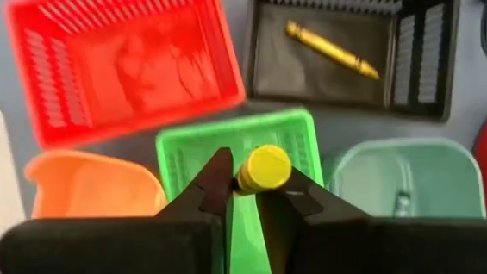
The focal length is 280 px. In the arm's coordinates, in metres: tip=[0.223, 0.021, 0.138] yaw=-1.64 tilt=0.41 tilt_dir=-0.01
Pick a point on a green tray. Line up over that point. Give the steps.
Green tray: at (256, 134)
Where the gripper would land: (231, 145)
Gap right in the picture ≈ 0.022 m
Gap up in the picture ≈ 0.009 m
Picture right, in the arm's axes = (cos(yaw), sin(yaw)) = (cos(-1.64), sin(-1.64)) = (-0.069, -0.998)
Picture up, in the arm's axes = (-sin(yaw), cos(yaw)) = (0.998, -0.069)
Move = gap right * picture right + gap up * picture up = 0.022 * (-0.069, -0.998) + 0.009 * (0.998, -0.069) = (0.007, -0.023) m
Target = tip + move = (0.223, 0.021) + (0.007, -0.023) = (0.230, -0.002) m
Length of the move = sqrt(0.007^2 + (-0.023)^2) = 0.024 m
Lined up before moving (within 0.02 m)? 0.024 >= 0.02, so no
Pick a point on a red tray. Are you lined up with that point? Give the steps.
Red tray: at (122, 44)
Where the gripper would land: (231, 145)
Gap right in the picture ≈ -0.097 m
Gap up in the picture ≈ 0.090 m
Picture right, in the arm's axes = (cos(yaw), sin(yaw)) = (cos(-1.64), sin(-1.64)) = (-0.069, -0.998)
Picture up, in the arm's axes = (-sin(yaw), cos(yaw)) = (0.998, -0.069)
Move = gap right * picture right + gap up * picture up = -0.097 * (-0.069, -0.998) + 0.090 * (0.998, -0.069) = (0.097, 0.091) m
Target = tip + move = (0.223, 0.021) + (0.097, 0.091) = (0.320, 0.112) m
Length of the move = sqrt(0.097^2 + 0.091^2) = 0.133 m
Lined up (within 0.02 m)? 0.133 >= 0.02, so no
